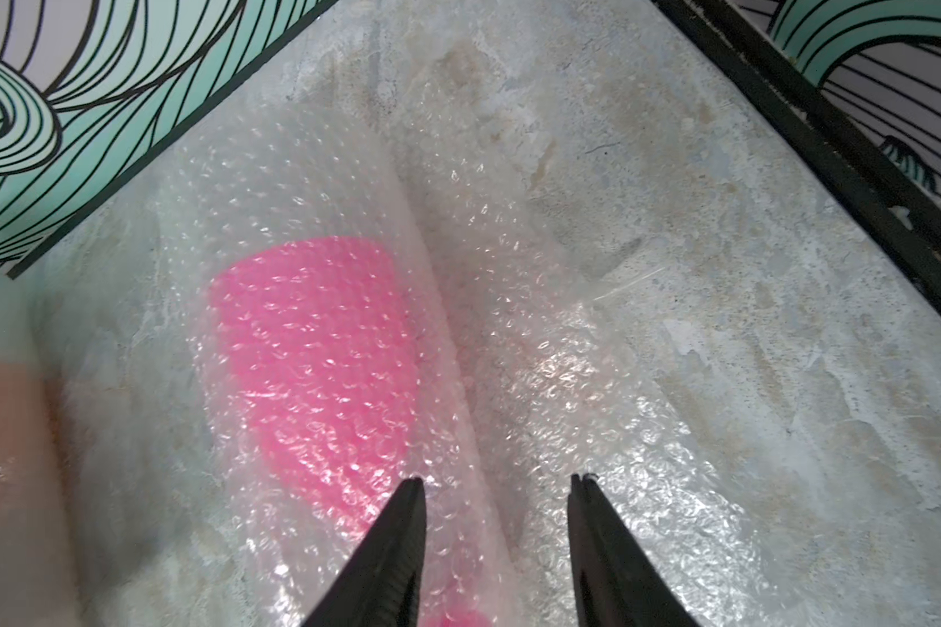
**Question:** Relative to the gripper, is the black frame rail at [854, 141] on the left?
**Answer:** no

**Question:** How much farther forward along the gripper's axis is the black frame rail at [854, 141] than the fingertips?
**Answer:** 0.142 metres

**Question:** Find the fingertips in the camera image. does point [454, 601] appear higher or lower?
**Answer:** lower

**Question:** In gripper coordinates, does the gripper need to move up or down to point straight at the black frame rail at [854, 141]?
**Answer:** up

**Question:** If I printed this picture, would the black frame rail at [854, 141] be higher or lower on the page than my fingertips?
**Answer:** higher

